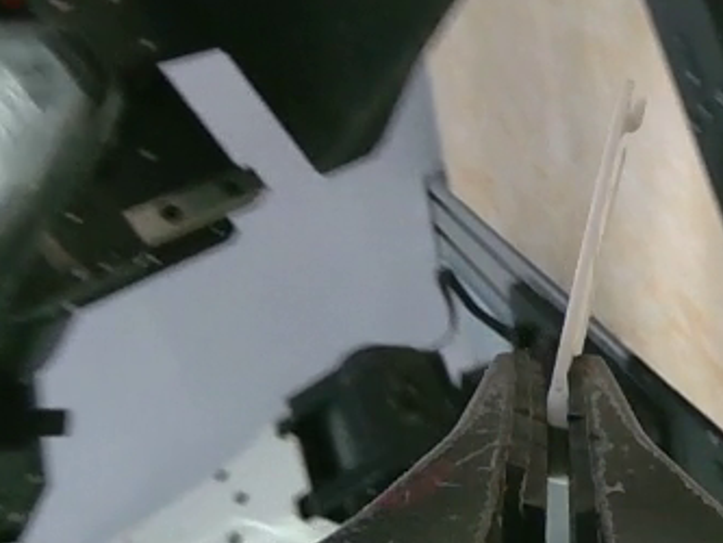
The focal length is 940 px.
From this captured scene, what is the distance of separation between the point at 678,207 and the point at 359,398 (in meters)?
0.19

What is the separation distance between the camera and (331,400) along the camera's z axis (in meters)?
0.48

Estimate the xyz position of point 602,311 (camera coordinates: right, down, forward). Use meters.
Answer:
(0.123, 0.021, 0.470)

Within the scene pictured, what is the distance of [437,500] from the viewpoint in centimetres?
8.7

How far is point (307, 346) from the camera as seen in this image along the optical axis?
2.663ft

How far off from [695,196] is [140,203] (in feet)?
0.65

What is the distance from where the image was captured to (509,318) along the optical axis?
0.63 metres

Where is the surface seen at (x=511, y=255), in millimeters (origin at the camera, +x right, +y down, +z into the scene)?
(98, -10, 607)

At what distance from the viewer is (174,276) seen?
2.515ft

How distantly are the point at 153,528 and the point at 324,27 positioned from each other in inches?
13.14

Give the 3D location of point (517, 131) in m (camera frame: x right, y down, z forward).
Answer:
(0.089, -0.080, 0.529)

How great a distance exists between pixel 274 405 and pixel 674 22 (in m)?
0.59

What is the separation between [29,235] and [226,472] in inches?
13.13

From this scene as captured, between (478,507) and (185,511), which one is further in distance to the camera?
(185,511)

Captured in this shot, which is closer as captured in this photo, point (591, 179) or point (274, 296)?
point (591, 179)

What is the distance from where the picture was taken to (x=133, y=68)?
26.7cm

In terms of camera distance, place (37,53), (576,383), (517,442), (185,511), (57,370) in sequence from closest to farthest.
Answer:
(517,442), (576,383), (37,53), (185,511), (57,370)

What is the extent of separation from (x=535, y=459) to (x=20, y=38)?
12.3cm

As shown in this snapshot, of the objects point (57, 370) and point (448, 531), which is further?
point (57, 370)

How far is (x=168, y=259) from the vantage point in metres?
0.25

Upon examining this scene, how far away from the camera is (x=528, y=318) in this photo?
0.57 metres

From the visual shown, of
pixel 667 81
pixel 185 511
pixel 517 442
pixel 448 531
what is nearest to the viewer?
pixel 448 531

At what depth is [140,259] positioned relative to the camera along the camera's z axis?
240 mm
